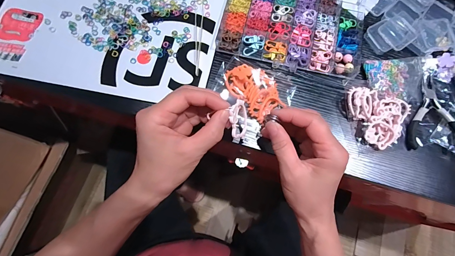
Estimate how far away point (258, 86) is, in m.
0.333
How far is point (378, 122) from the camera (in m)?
0.325
